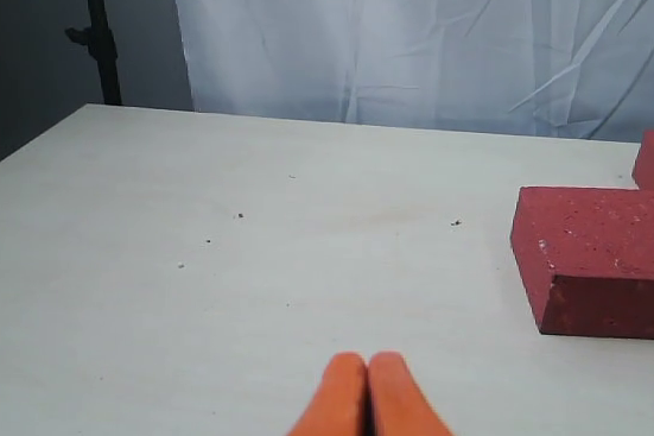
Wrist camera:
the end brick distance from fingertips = 31 centimeters
